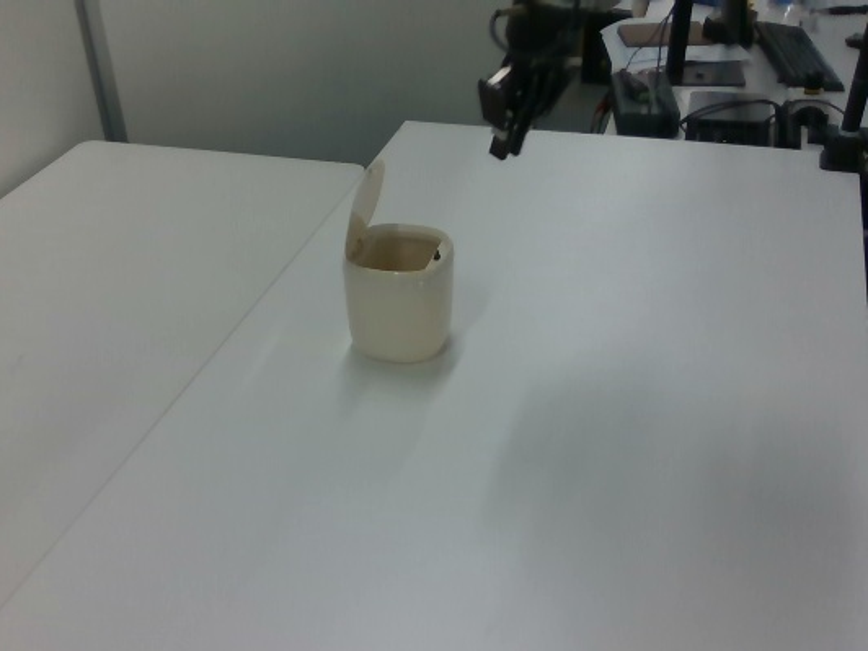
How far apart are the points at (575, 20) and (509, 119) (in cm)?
12.2
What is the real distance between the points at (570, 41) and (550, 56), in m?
0.023
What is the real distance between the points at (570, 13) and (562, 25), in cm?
1.7
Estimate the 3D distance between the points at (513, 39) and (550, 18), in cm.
4.6
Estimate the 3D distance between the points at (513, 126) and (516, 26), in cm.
10.7
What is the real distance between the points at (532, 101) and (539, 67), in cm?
4.5
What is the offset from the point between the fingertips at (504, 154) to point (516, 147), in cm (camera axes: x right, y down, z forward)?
1.2, -0.6, -0.3
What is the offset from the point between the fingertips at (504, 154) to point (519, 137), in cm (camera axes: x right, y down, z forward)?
1.4, -1.5, -1.1
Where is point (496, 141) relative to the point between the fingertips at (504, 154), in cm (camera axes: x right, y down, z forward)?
-1.3, -0.7, -2.8
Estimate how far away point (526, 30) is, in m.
0.983
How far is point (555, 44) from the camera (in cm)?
98.3
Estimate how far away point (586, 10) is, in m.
0.990
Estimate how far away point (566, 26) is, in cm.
97.3
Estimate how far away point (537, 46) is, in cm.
98.6
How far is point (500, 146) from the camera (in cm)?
107.8
